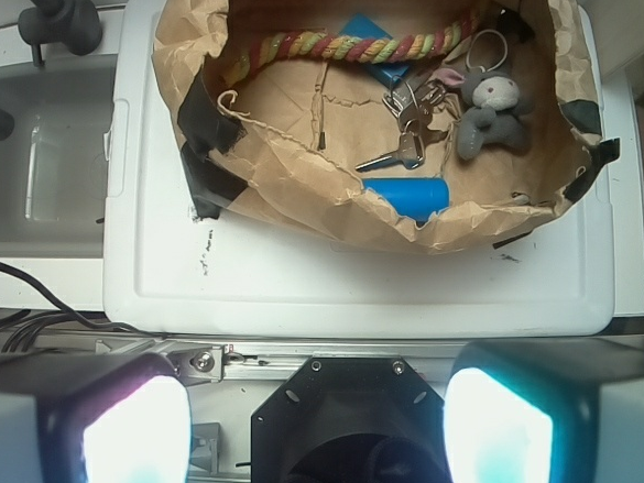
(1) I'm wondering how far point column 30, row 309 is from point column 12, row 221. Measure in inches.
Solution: 4.4 inches
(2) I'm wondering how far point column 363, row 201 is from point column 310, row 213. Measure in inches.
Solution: 1.2 inches
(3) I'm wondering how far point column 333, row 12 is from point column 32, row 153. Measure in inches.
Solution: 13.7 inches
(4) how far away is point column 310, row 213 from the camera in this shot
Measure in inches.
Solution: 7.5 inches
